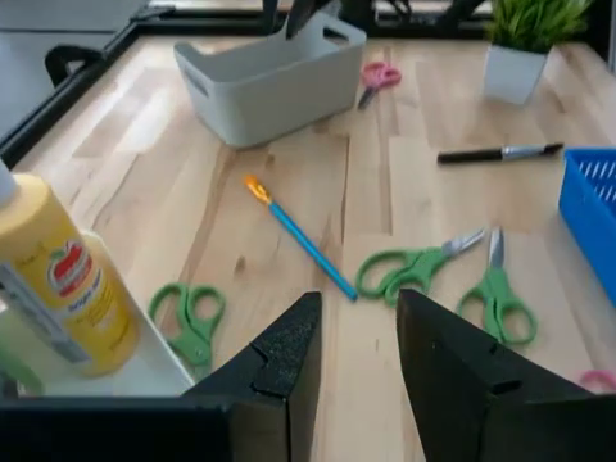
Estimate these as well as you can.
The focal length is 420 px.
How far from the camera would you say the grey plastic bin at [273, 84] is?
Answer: around 421 millimeters
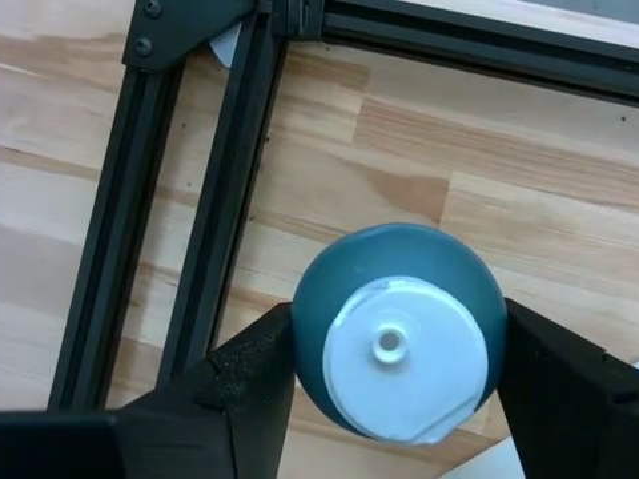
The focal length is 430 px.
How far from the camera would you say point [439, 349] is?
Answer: around 76 millimeters
